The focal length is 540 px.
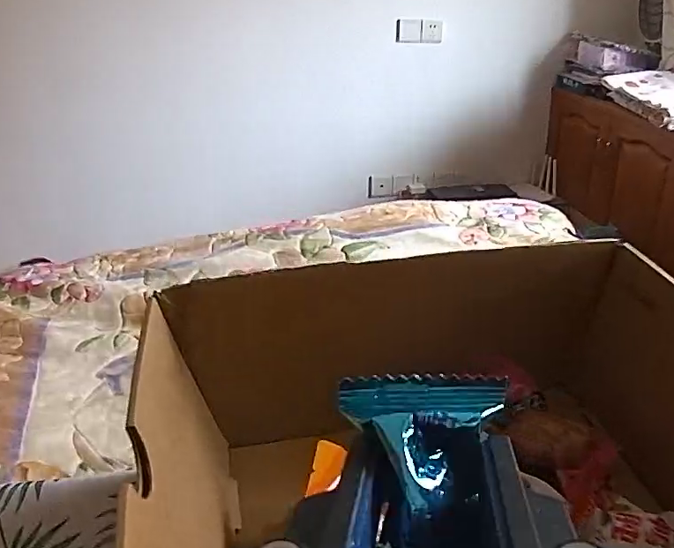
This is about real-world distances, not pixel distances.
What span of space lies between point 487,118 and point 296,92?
0.754 m

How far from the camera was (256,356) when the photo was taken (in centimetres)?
31.8

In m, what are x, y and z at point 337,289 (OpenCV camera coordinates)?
(0.000, 0.009, 0.310)

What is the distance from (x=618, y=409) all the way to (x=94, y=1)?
185.7cm

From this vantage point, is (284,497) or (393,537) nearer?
(393,537)

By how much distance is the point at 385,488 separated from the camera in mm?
106

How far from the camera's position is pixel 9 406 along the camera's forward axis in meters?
0.688

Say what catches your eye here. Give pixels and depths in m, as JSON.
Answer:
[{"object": "shiny blue snack packet", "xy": [431, 459], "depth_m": 0.107}, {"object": "floral quilt", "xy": [299, 247], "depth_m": 1.171}, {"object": "open cardboard box", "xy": [193, 371], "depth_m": 0.315}]

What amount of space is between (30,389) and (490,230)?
1.001 metres

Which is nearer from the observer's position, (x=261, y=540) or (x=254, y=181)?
(x=261, y=540)

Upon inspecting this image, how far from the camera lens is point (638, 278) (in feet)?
1.019

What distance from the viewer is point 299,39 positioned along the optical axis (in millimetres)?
1744

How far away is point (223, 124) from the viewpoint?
1.829 meters

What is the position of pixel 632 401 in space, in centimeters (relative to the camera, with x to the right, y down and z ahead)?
(19.3, 8.3, 31.2)

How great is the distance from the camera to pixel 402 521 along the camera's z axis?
10.2 centimetres

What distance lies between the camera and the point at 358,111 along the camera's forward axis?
1.912 m

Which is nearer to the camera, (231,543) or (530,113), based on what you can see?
(231,543)

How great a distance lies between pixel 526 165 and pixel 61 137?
1.825 m
